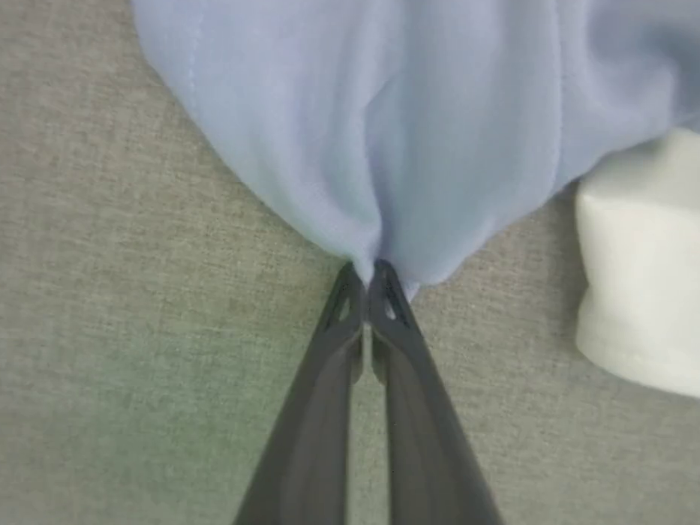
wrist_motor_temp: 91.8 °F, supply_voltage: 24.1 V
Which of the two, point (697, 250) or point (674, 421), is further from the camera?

Point (674, 421).

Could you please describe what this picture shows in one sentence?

A dark two-fingered gripper is pinching the edge of a light blue fabric item above a grey-brown woven surface, with a cream-white object at the right.

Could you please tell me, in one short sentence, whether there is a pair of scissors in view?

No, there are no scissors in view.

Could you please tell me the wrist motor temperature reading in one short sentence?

The wrist motor temperature reading is 91.8 °F.

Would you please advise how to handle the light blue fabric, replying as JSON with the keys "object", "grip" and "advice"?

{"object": "light blue fabric", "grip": "gentle but secure pinch", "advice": "Lift it slowly and avoid tugging, so that it does not slip or stretch."}

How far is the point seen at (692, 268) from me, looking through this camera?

10.4 cm.

